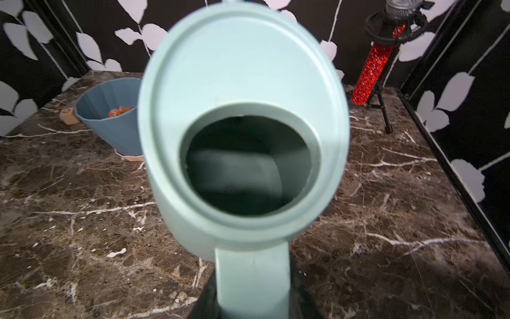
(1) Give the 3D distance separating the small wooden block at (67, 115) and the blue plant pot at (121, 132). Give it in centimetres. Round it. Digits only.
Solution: 30
